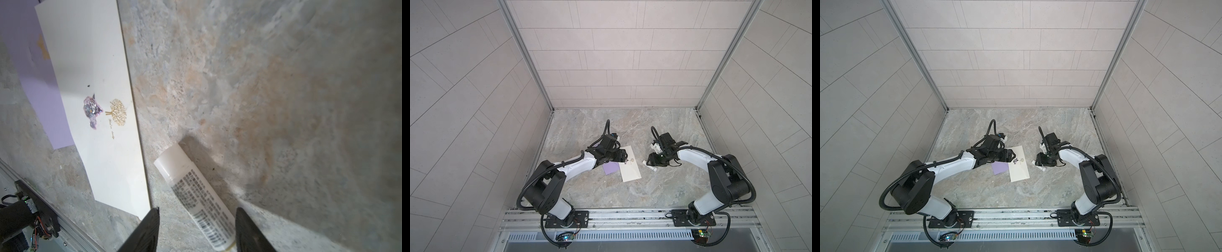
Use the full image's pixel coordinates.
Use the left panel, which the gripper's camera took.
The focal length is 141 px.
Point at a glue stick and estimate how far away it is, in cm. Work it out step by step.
Position in the image: (190, 187)
Edges: (184, 208), (212, 188)
Apparent size = sqrt((212 - 184)^2 + (208 - 188)^2) = 34 px
Physical size: about 2.3 cm
Distance = focal length * physical size / apparent size = 141 * 2.3 / 34 = 9.5 cm
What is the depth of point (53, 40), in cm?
15.7
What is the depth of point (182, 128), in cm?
11.4
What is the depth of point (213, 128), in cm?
10.2
